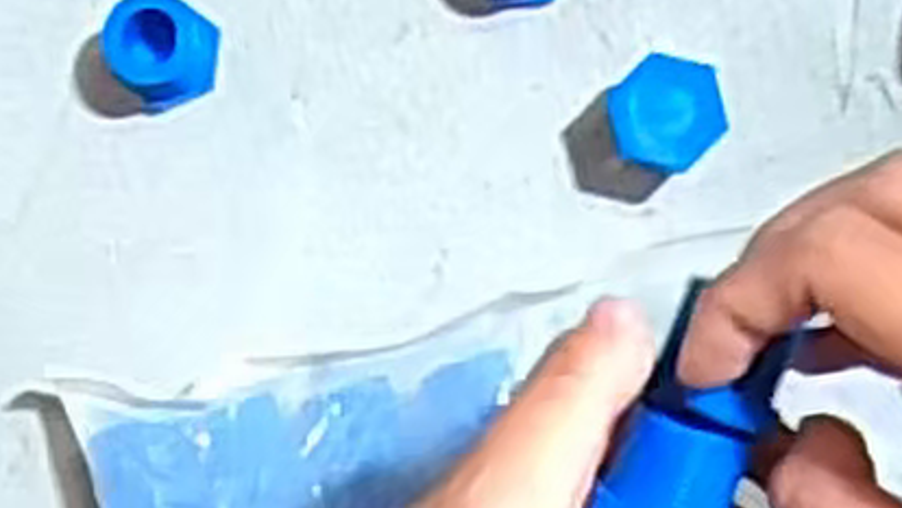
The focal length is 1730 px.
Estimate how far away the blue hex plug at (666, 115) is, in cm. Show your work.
Endpoints: (606, 116), (728, 116)
Physical size ~ 3.2 cm
Apparent size = 728 - 606 = 122 px
Depth = focal length * physical size / apparent size = 1730 * 3.2 / 122 = 45.4 cm
